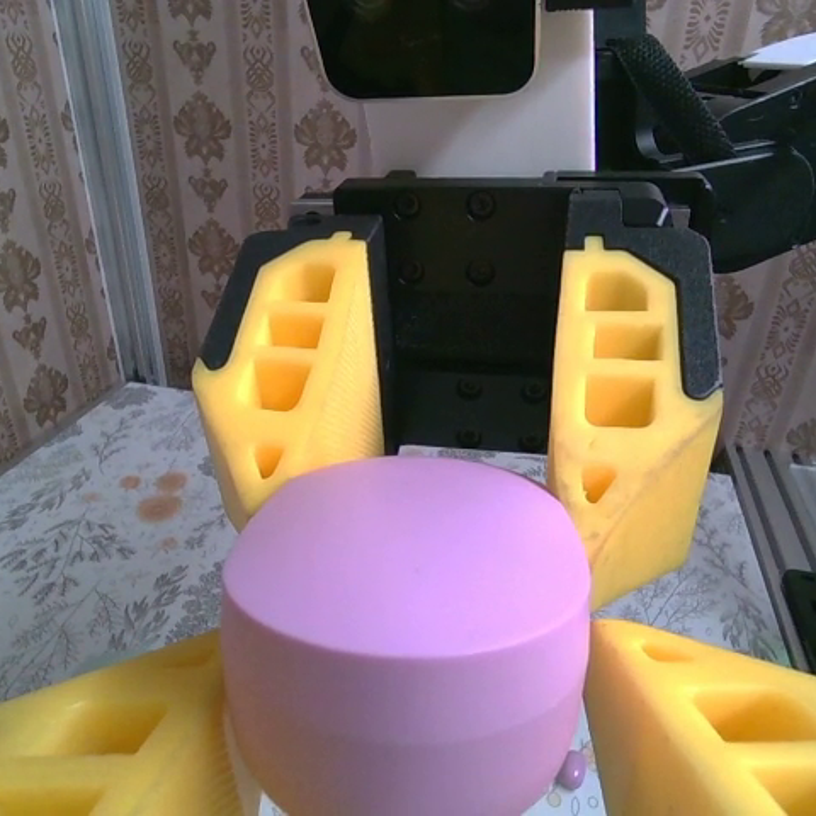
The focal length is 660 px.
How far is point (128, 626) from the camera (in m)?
0.483
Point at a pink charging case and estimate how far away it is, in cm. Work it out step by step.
Position in the image: (405, 595)
Edges: (221, 636), (587, 636)
Size in the image = 587 - 221 = 366 px
True size ≈ 3.5 cm
Depth = focal length · true size / size in the image = 660 · 3.5 / 366 = 6.3 cm
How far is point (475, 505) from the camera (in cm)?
7.8
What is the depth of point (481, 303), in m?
0.153
